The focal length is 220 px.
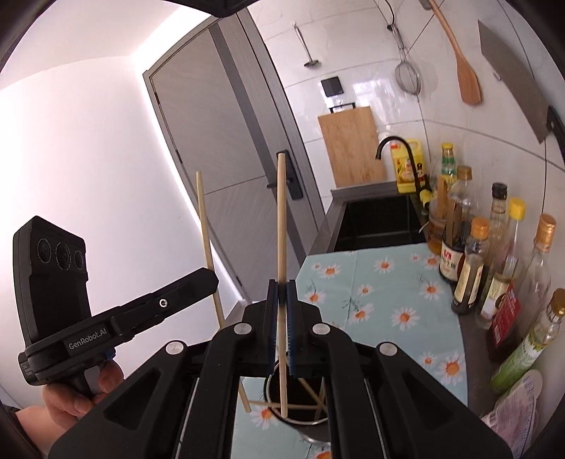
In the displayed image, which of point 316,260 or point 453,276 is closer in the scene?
point 453,276

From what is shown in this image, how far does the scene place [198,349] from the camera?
0.071 metres

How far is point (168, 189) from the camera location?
1393 millimetres

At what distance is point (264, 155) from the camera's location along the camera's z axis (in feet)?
3.745

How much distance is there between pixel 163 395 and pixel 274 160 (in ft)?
3.883

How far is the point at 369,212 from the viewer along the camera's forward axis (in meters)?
0.966

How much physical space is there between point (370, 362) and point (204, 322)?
1759 millimetres

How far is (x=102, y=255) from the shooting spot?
948 millimetres

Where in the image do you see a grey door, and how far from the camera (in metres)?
[219, 169], 1.302 metres

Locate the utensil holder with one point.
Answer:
(300, 421)

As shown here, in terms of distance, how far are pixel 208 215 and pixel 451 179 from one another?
147.9cm

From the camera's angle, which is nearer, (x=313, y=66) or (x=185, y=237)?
(x=313, y=66)

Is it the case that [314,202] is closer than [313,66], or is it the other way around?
[313,66]

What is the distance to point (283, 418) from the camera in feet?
0.549

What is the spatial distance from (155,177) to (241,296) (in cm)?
125.1

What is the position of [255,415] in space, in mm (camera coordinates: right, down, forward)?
(-45, 327, 289)

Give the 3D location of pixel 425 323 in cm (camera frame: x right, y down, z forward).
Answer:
(28.7, 17.8, 33.3)

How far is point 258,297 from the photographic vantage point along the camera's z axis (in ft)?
6.066

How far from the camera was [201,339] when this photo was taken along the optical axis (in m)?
1.503

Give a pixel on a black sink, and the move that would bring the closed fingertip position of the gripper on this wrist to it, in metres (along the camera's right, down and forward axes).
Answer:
(374, 219), offset (0.449, -0.109, 0.842)
